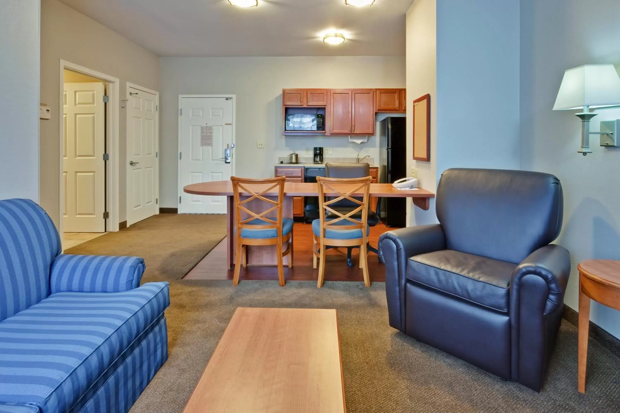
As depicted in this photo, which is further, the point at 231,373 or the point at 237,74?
the point at 237,74

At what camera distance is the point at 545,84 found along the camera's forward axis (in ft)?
8.59

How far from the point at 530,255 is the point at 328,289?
1.52 meters

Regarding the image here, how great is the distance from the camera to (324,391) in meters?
1.10

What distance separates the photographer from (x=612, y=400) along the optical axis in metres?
1.57

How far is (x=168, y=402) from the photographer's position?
154cm

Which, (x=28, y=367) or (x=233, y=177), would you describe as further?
(x=233, y=177)

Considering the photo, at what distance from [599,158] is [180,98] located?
6.00m

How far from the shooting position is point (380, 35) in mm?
5082

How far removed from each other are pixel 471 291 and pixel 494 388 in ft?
1.40

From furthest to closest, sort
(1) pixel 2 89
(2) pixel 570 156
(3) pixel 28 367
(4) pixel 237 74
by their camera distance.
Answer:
1. (4) pixel 237 74
2. (2) pixel 570 156
3. (1) pixel 2 89
4. (3) pixel 28 367

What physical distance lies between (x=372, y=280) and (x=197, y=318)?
1.47 m

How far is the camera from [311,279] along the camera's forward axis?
10.4 ft

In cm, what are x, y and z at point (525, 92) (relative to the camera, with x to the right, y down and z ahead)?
(169, -90, 292)

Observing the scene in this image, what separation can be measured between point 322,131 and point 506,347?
4.87 m

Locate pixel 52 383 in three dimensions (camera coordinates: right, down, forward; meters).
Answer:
(-0.73, 0.50, 1.05)

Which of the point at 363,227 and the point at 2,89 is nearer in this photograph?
the point at 2,89

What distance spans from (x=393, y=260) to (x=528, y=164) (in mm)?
1574

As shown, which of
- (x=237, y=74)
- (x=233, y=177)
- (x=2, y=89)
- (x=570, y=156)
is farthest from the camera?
(x=237, y=74)

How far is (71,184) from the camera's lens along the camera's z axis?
4.99 meters

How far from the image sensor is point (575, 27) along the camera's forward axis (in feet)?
7.43

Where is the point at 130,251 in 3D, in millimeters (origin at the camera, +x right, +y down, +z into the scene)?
(-1923, 485, 3996)

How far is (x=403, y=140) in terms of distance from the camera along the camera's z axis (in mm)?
5480
